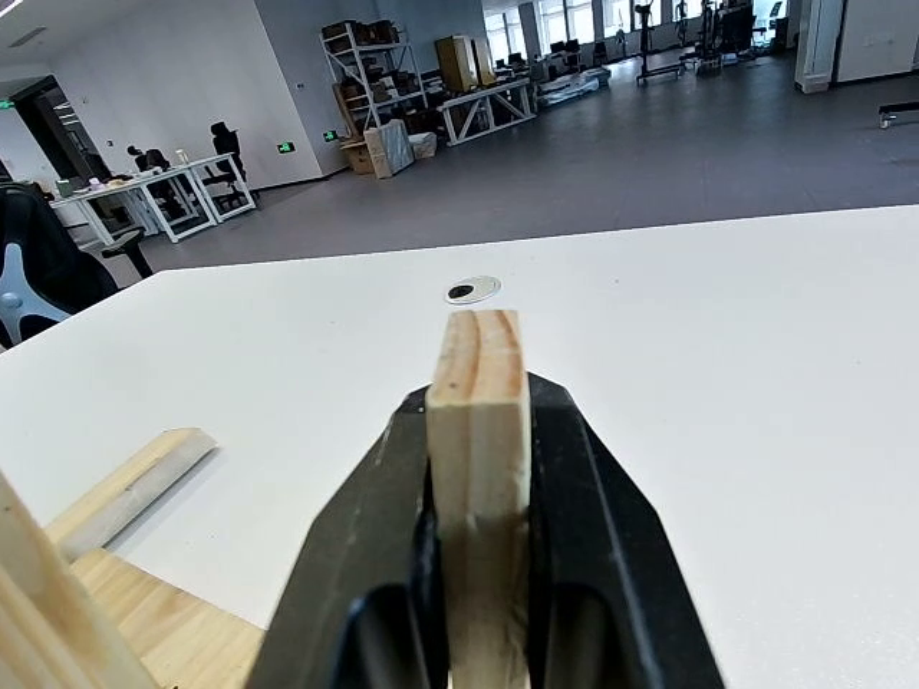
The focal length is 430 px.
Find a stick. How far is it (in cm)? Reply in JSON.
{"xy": [96, 517], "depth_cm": 24.7}
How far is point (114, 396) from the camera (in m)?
0.428
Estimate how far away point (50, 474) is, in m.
0.340
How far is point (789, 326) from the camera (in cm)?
28.7
